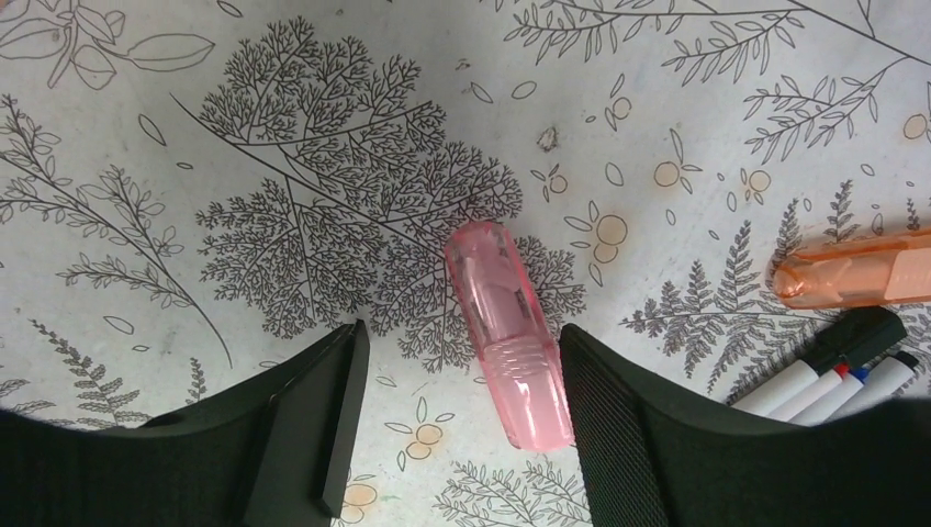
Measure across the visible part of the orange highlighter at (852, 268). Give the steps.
Physical span: about 2.4 cm
Edges: (850, 241), (855, 307)
Span in pixels = sqrt((855 - 850)^2 + (307 - 241)^2) = 66 px
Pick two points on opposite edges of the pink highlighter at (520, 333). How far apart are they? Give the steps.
Physical span: about 2.5 cm
Edges: (475, 350), (546, 324)
Span in pixels = sqrt((546 - 475)^2 + (350 - 324)^2) = 76 px
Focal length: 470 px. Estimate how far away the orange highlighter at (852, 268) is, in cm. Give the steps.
Distance = focal length * physical span / span in pixels = 470 * 2.4 / 66 = 17.1 cm
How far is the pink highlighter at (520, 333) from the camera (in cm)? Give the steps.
Distance = focal length * physical span / span in pixels = 470 * 2.5 / 76 = 15.5 cm
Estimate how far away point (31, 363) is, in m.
0.14
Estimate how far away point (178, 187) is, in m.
0.13
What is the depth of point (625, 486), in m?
0.09
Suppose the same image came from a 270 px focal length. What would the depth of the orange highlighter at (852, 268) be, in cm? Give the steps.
Distance = focal length * physical span / span in pixels = 270 * 2.4 / 66 = 9.8 cm
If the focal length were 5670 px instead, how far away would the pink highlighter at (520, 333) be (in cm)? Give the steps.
Distance = focal length * physical span / span in pixels = 5670 * 2.5 / 76 = 186.5 cm
